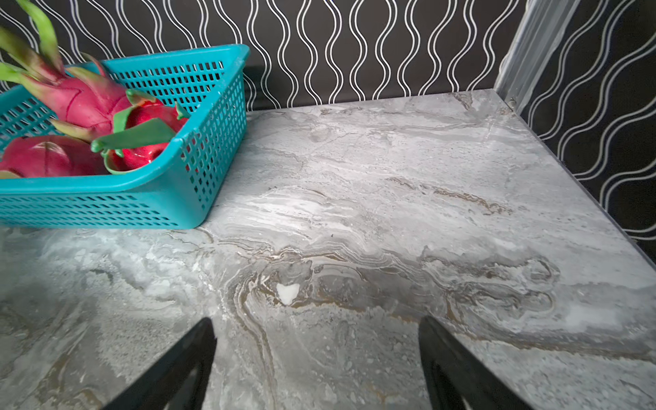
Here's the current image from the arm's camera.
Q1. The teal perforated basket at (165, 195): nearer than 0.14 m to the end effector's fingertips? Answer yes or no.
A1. no

